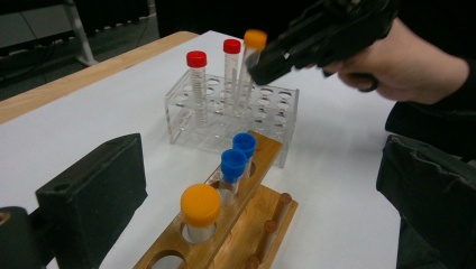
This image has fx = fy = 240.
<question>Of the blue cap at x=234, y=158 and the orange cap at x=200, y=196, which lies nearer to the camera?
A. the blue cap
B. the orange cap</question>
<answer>B</answer>
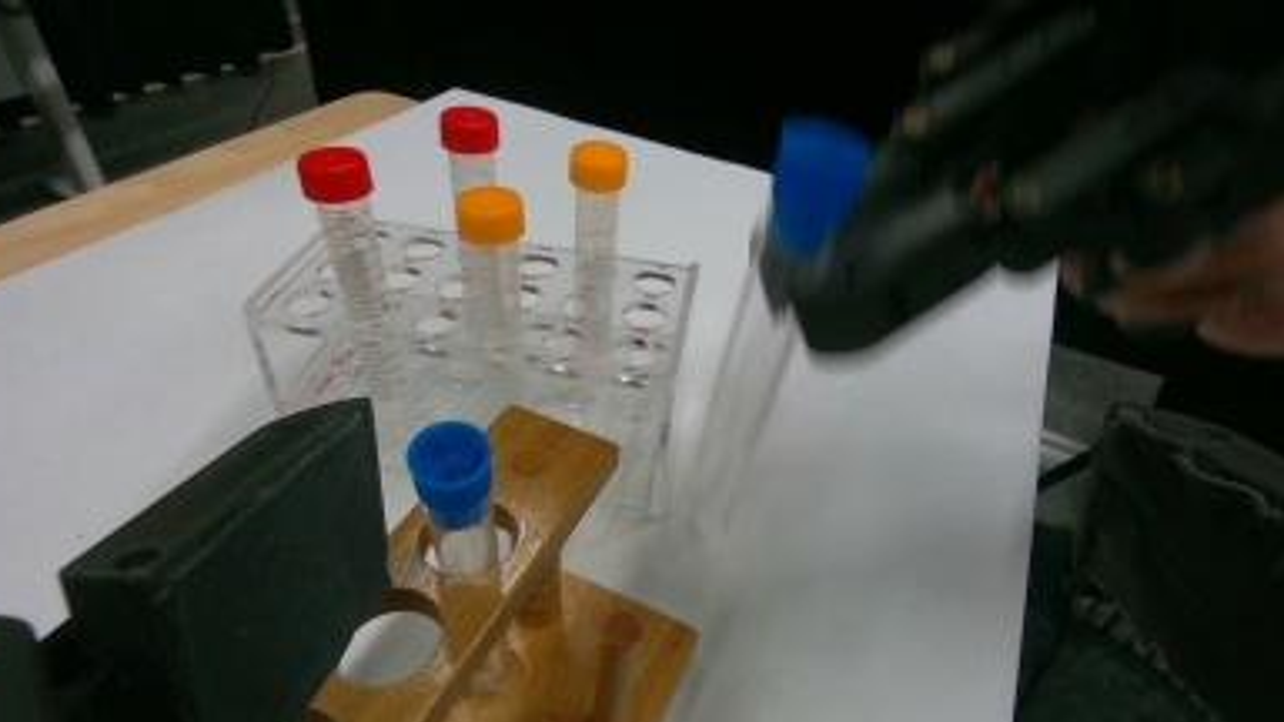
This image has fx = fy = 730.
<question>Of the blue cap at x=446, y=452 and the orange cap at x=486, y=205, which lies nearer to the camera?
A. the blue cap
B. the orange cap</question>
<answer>A</answer>
